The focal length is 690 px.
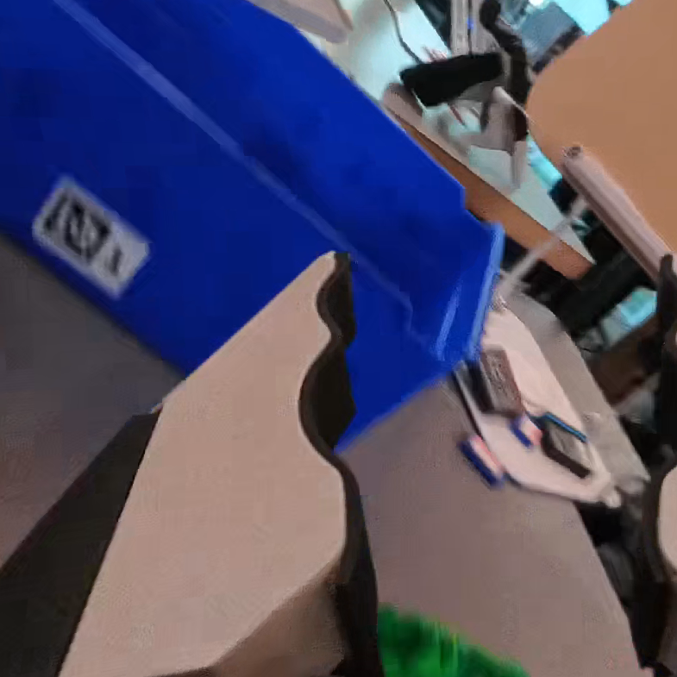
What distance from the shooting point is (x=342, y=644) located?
7.7 centimetres

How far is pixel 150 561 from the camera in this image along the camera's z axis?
0.080 metres

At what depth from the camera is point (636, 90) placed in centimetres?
48.2

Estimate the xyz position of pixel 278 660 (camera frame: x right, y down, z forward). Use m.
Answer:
(-0.004, 0.031, 0.070)

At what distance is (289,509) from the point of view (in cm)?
8.2

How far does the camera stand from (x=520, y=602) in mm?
367

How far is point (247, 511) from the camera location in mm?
83

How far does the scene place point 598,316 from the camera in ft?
2.578

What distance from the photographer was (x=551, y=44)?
2.820 m

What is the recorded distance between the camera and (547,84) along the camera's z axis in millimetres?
510
